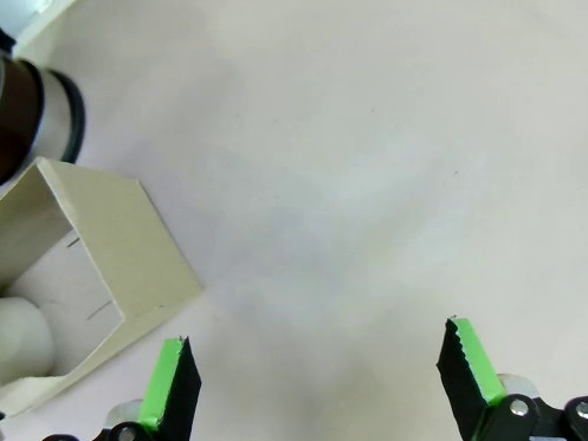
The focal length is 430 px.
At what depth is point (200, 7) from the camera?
0.863 feet

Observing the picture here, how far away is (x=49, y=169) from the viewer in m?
0.165

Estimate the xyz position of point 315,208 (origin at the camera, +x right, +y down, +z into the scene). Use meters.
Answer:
(0.012, -0.007, 0.240)

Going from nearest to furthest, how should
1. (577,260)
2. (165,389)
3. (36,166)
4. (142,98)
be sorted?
(165,389), (36,166), (577,260), (142,98)

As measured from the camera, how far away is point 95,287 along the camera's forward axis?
0.839 ft

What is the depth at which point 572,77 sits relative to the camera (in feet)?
0.735

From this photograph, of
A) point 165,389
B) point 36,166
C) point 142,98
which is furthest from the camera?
point 142,98

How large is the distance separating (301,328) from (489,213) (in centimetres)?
12.5

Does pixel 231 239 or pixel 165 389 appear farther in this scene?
pixel 231 239

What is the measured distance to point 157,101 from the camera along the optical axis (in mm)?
261

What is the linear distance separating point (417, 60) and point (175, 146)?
15.6 centimetres

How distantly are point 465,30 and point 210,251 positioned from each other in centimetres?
20.8

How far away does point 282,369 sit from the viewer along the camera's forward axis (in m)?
0.235

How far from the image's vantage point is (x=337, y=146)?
242mm

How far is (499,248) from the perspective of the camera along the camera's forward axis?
0.224 m

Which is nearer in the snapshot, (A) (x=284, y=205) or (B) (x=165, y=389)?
(B) (x=165, y=389)

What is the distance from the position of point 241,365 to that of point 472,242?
14.9cm

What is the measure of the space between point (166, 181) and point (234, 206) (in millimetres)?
47

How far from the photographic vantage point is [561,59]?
0.226 metres

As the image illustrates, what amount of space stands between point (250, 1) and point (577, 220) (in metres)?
0.248

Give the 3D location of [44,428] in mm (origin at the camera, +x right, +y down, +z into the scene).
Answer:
(-186, 153, 254)

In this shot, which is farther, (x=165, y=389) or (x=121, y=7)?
(x=121, y=7)

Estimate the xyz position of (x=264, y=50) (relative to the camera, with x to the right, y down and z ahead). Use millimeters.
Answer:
(-18, -106, 253)
